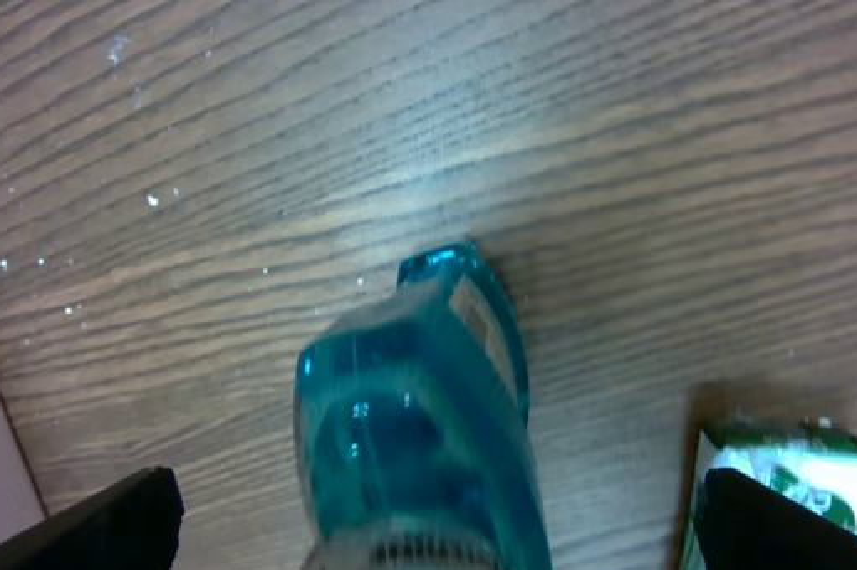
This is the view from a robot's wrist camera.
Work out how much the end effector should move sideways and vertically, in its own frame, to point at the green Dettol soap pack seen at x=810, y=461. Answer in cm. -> The gripper should go 12.9cm right and 5.6cm down.
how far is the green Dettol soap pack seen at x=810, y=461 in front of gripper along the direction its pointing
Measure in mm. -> 73mm in the pointing direction.
